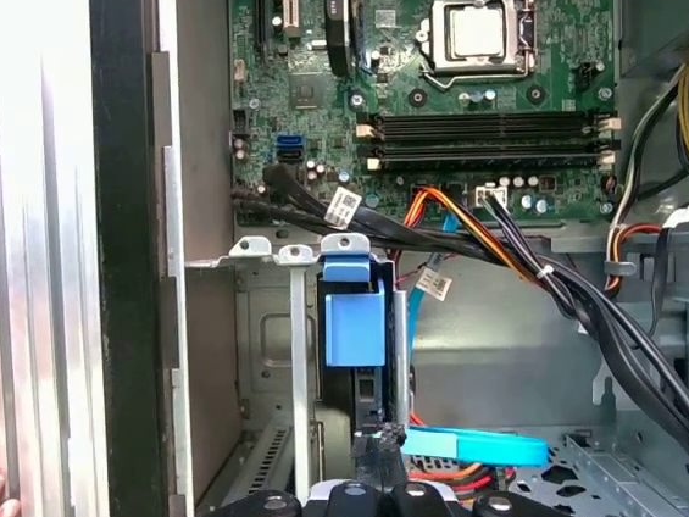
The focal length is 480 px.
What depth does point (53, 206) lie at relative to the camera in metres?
0.338

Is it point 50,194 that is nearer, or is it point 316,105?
point 316,105

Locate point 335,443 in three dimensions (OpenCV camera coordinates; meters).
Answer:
(-0.003, 0.069, 0.178)

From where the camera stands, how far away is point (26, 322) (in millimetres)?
340

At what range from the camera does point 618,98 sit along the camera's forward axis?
1.027 ft

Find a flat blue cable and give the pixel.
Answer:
(481, 445)

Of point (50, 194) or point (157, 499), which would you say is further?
point (50, 194)

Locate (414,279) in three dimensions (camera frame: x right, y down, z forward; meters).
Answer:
(0.039, 0.012, 0.273)

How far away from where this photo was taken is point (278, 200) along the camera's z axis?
0.987ft

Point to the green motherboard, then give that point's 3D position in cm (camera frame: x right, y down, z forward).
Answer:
(444, 92), at (6.3, -10.5, 30.6)

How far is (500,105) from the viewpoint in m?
0.305

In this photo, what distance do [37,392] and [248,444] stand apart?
0.164m

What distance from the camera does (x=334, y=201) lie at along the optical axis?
0.242 meters

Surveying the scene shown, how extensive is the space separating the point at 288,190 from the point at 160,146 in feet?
0.332

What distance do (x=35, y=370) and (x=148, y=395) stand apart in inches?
9.55

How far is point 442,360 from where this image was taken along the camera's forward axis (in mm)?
328

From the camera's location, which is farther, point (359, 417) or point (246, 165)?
point (246, 165)

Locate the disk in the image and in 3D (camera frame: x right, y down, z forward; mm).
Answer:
(354, 323), at (3, 23, 171)

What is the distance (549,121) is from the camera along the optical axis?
11.79 inches

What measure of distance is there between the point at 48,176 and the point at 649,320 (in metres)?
0.387
